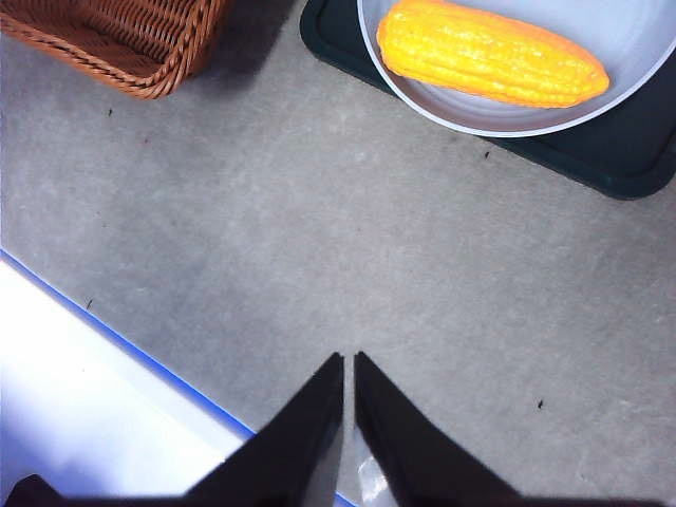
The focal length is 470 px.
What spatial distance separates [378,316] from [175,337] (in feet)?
0.528

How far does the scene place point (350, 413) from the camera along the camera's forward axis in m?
0.112

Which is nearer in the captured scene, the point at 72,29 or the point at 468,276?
the point at 468,276

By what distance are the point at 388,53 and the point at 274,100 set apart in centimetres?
10.1

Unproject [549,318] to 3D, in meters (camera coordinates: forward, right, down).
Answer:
(0.305, 0.130, 0.042)

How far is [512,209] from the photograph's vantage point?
314 millimetres

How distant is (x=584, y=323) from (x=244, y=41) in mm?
314

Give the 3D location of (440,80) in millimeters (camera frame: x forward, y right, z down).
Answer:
(295, 58, -106)

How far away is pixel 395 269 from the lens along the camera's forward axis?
0.330m

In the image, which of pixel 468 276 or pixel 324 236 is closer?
pixel 468 276

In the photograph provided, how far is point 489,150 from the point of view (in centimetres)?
32.0

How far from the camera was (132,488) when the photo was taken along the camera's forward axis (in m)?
0.373

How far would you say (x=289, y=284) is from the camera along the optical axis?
0.349 metres

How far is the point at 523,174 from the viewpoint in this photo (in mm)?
313

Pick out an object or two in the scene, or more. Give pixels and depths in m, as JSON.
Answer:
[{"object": "plate", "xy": [655, 43], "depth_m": 0.277}]

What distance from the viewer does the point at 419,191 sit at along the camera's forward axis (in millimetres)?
329

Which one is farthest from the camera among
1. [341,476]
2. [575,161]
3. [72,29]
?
[72,29]

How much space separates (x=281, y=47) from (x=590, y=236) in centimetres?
25.5
